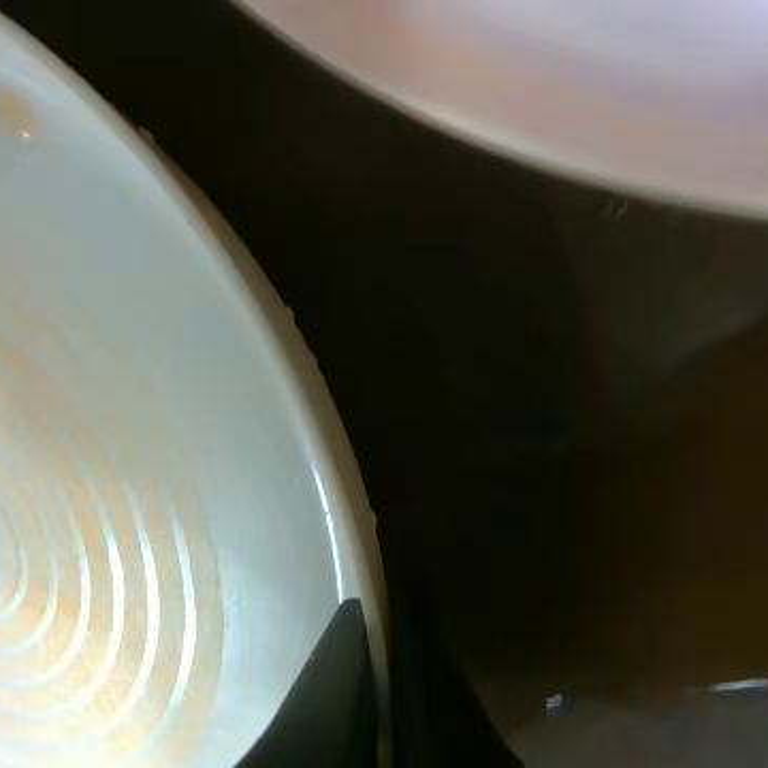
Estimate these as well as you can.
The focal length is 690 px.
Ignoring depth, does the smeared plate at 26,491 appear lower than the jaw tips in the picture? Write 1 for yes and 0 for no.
0
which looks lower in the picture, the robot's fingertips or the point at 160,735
The point at 160,735
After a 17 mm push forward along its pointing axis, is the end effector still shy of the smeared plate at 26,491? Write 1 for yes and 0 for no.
1
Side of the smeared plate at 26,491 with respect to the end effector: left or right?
Left
